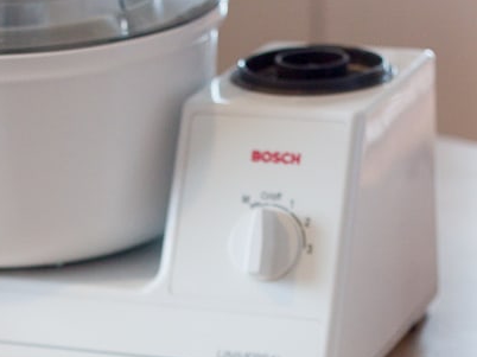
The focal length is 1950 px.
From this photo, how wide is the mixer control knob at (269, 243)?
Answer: About 4.4 cm.
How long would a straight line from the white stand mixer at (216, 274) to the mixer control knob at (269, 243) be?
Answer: About 4.2 cm.
